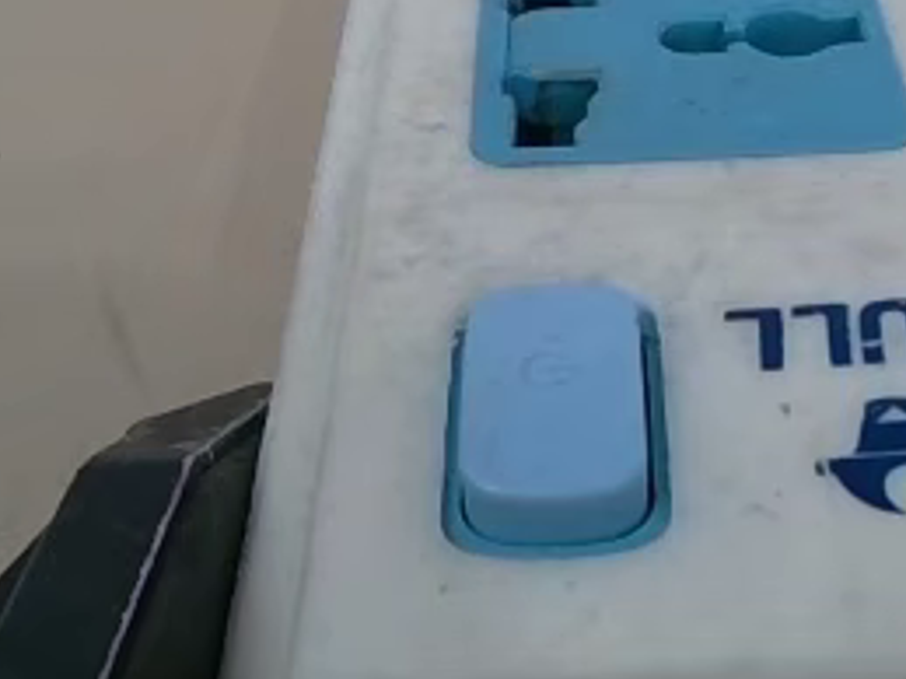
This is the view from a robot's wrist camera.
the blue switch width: 1.1 centimeters.
